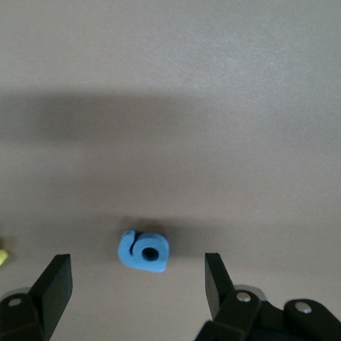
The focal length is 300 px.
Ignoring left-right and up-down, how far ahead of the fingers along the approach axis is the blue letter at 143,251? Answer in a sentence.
For the fingertips to be even with the blue letter at 143,251, the arm must advance 0.032 m.
